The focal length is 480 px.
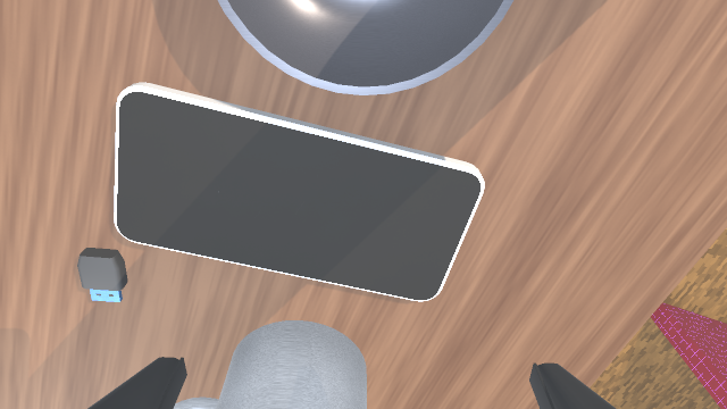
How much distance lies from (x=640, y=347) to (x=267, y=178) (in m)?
1.567

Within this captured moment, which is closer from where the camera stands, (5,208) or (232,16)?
(232,16)

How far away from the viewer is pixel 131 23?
0.611 feet

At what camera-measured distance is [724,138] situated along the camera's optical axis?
0.687 feet

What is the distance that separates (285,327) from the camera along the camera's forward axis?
253 millimetres

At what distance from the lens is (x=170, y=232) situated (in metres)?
0.222

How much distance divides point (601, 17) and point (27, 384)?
0.349 metres

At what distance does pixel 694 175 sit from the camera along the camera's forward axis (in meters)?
0.218

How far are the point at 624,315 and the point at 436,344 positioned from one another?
100 mm

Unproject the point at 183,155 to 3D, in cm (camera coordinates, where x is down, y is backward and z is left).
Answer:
(-2.1, -20.4, 7.6)

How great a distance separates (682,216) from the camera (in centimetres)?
22.8

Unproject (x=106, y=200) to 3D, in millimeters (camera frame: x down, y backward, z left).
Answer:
(-2, -223, 119)

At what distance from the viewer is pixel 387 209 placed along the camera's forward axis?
0.216m

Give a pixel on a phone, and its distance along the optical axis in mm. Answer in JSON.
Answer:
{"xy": [287, 194], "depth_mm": 213}

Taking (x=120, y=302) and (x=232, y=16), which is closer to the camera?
(x=232, y=16)

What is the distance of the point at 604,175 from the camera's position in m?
0.218

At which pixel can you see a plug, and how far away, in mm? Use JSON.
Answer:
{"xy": [102, 274], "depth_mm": 232}

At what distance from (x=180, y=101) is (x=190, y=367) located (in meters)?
0.159
